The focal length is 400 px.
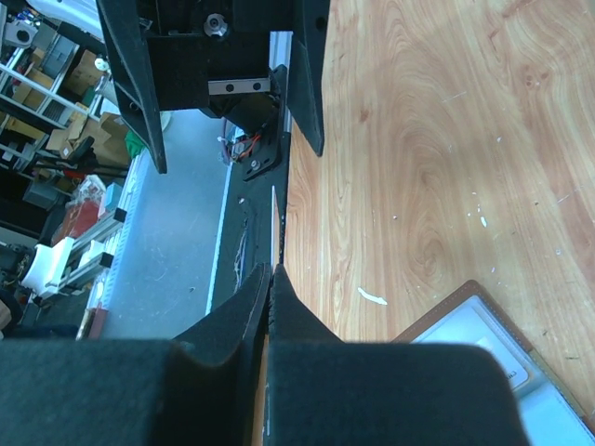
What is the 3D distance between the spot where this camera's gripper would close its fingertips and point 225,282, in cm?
36.1

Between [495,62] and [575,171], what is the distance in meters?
0.135

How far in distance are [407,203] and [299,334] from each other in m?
0.292

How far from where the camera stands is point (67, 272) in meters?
0.956

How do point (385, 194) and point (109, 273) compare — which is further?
point (109, 273)

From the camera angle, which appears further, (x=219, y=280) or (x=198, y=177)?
(x=198, y=177)

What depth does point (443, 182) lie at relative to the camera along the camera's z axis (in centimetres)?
33.6

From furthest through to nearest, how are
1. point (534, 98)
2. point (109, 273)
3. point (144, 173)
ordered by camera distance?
1. point (144, 173)
2. point (109, 273)
3. point (534, 98)

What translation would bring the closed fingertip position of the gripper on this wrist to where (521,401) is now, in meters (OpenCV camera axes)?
(0.134, 0.081, 0.076)

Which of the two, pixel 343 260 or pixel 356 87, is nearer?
pixel 343 260

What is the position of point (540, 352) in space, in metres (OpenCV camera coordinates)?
(0.144, 0.077, 0.240)

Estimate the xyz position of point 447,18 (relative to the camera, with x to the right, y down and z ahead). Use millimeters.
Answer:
(156, -213, 415)

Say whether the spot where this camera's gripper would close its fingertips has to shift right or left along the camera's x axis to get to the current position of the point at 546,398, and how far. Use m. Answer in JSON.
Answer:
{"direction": "right", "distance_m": 0.144}

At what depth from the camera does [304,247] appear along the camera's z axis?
0.426 meters

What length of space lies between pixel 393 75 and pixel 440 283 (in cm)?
24.7

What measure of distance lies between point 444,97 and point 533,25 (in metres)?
0.086

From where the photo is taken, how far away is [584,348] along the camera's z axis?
22.6cm

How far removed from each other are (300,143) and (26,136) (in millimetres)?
4929

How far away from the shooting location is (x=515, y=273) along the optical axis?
0.268 metres

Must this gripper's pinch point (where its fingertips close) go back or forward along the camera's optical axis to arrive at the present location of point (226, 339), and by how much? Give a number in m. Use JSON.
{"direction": "back", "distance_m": 0.071}

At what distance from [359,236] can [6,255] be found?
96.2 cm

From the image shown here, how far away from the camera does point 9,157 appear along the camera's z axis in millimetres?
4236

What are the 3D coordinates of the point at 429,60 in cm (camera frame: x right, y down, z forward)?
(13.5, -16.5, 40.8)

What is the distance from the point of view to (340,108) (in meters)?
0.483

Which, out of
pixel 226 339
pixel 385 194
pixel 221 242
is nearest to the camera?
pixel 226 339

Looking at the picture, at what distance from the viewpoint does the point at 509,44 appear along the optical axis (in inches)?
13.64

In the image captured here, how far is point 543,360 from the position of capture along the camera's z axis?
0.237 m
